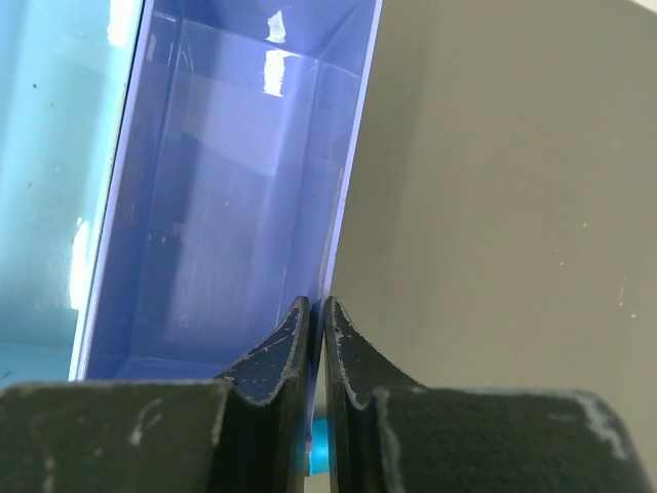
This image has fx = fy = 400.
Of the point at (138, 195) and the point at (615, 203), the one nearer the lens is the point at (138, 195).
The distance separating the point at (403, 325) and the point at (151, 72) is roughly 17.4 centimeters.
The distance from the camera to the point at (531, 84) exceeds that to the point at (143, 90) by 7.0 centimeters.
